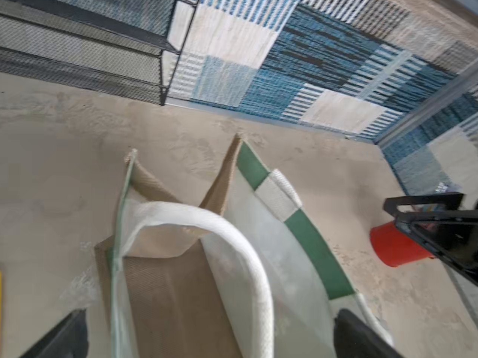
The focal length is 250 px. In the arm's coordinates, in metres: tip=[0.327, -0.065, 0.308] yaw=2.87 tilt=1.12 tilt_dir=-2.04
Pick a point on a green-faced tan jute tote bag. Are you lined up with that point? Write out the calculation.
Green-faced tan jute tote bag: at (176, 309)
Going straight down, the gripper lands at: (126, 352)
Gap right in the picture ≈ 0.059 m
Gap up in the picture ≈ 0.050 m
Picture right, in the arm's axes = (cos(yaw), sin(yaw)) = (cos(2.87), sin(2.87)) = (-0.963, 0.268)
Picture up, in the arm's axes = (-sin(yaw), cos(yaw)) = (-0.268, -0.963)
Move = gap right · picture right + gap up · picture up = 0.059 · (-0.963, 0.268) + 0.050 · (-0.268, -0.963) = (-0.070, -0.032) m
New position = tip + move = (0.327, -0.065) + (-0.070, -0.032) = (0.257, -0.097) m
Length of the move = √((-0.070)² + (-0.032)²) = 0.077 m
Lined up (within 0.02 m)? 0.077 ≥ 0.02, so no
